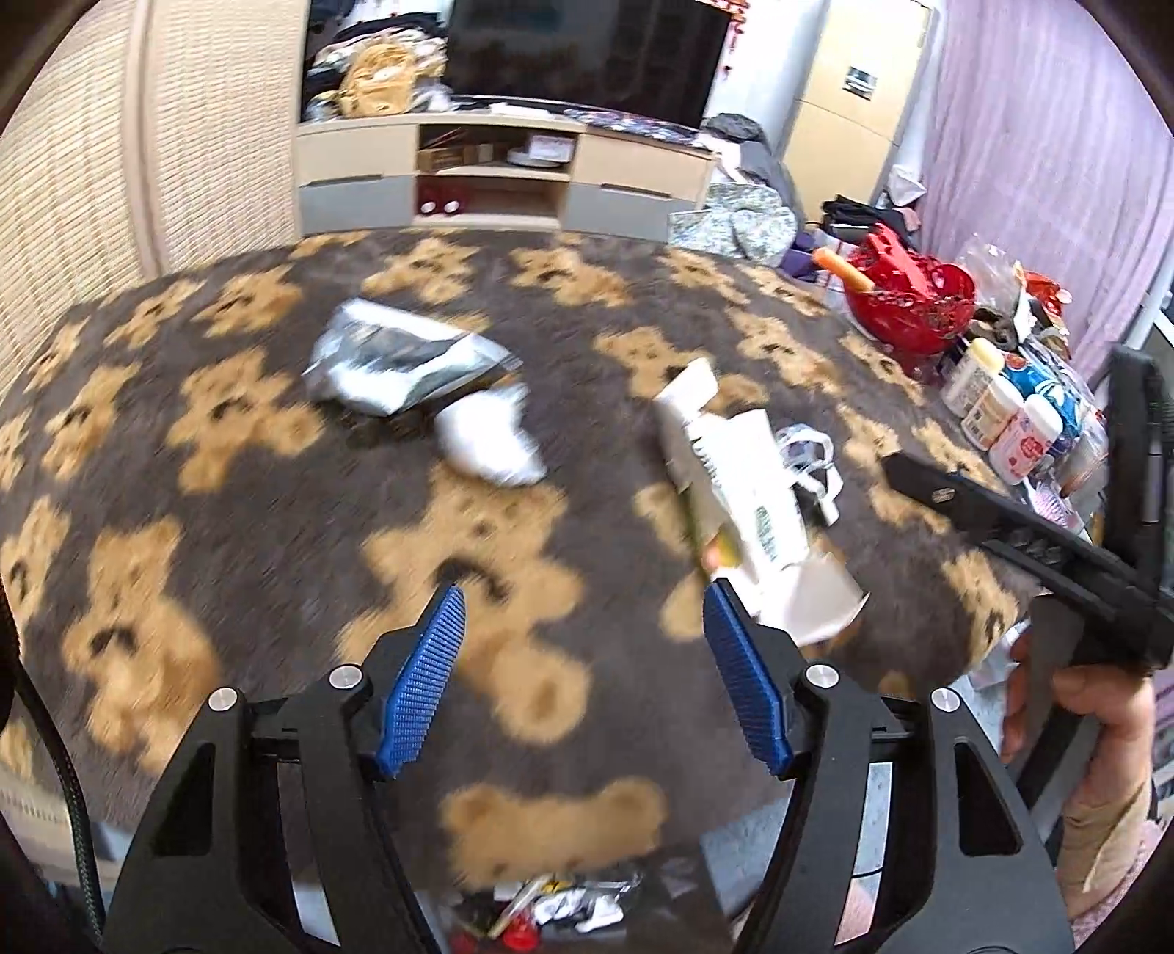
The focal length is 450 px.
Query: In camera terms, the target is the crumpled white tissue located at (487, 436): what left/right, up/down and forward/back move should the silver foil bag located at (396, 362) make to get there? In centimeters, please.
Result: 5.1 to the right / 3.9 down / 0.6 back
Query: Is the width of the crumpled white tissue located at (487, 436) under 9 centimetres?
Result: Yep
